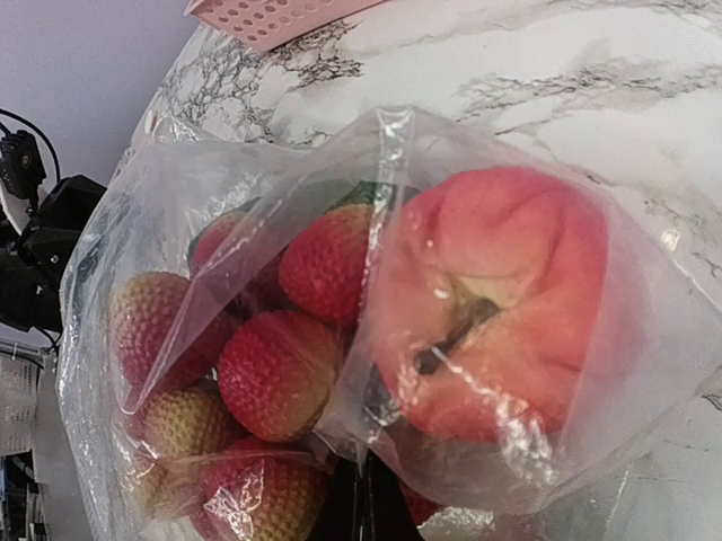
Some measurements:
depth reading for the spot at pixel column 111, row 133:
62 cm
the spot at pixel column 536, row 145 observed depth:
13 cm
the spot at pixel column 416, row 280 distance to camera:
9 cm
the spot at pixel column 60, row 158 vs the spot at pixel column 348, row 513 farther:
the spot at pixel column 60, row 158
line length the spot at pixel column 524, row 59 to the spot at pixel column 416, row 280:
13 cm
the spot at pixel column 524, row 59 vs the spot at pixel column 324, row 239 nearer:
the spot at pixel column 324, row 239
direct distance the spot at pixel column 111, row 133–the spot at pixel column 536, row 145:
75 cm
